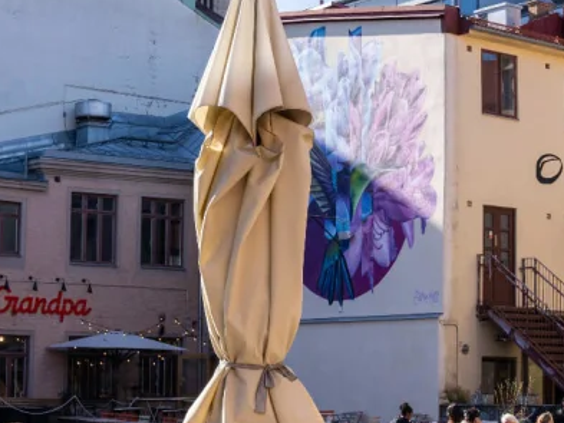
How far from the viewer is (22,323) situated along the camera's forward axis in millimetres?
37648

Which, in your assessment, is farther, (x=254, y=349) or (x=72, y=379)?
(x=72, y=379)

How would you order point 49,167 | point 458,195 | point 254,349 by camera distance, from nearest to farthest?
point 254,349 < point 458,195 < point 49,167

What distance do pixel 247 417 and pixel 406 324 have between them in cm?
2512

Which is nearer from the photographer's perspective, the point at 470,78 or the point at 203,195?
the point at 203,195

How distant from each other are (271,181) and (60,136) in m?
36.0

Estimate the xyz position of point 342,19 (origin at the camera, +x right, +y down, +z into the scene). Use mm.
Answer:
(1430, -4470, 34909)

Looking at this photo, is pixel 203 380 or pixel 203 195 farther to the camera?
pixel 203 380

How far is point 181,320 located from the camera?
131ft

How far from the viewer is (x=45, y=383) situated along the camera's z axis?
37318mm

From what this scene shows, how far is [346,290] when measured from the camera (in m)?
34.3

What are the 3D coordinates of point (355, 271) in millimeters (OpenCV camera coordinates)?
(1681, 1381, 34023)

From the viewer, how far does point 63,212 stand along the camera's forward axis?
38.4 m

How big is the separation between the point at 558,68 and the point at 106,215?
489 inches

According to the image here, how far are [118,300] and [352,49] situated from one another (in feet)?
30.6

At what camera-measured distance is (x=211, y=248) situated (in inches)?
305

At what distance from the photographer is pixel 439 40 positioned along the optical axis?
107 feet

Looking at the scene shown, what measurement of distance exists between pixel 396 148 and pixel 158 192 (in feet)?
28.2

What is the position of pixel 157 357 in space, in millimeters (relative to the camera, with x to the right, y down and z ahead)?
(-3174, 3773, 38553)

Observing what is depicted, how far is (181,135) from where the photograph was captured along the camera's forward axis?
4325cm

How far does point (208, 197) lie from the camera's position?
7856mm

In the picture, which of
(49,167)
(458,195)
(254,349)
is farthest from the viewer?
(49,167)

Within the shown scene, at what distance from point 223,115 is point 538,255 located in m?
26.3
